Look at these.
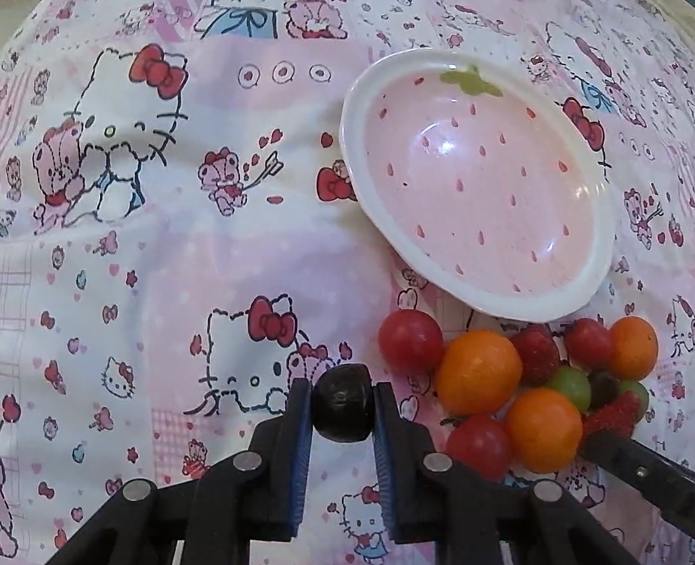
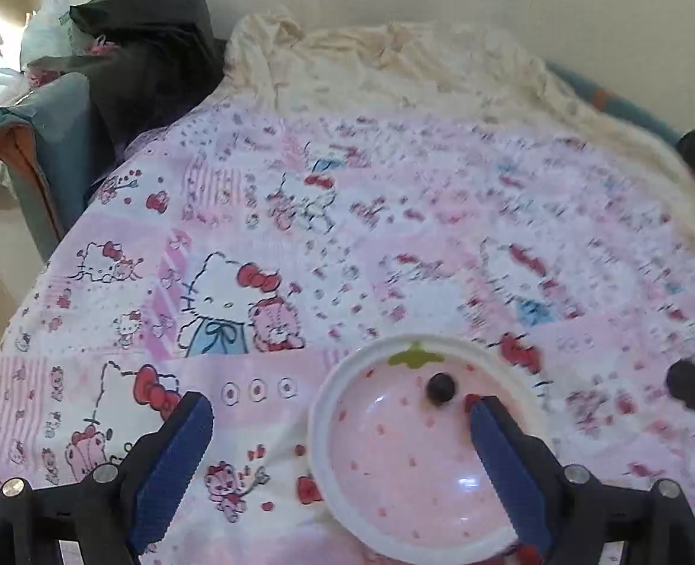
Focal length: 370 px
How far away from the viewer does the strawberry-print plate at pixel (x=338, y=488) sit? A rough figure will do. 22 cm
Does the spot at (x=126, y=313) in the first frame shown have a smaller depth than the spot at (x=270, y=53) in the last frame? yes
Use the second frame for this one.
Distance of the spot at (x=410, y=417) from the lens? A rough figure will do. 29 cm
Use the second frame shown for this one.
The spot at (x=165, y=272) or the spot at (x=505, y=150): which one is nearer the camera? the spot at (x=165, y=272)
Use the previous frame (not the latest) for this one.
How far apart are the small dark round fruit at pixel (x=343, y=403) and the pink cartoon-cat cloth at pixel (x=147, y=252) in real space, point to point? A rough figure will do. 11 cm
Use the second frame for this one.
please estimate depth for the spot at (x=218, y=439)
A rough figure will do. 24 cm
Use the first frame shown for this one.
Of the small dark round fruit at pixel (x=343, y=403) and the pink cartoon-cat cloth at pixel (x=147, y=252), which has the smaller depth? the small dark round fruit
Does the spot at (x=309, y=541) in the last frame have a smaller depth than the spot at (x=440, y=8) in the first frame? yes
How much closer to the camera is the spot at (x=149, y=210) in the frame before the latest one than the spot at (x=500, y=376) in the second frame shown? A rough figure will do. 14 cm
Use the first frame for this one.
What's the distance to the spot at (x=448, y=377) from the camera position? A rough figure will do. 16 cm
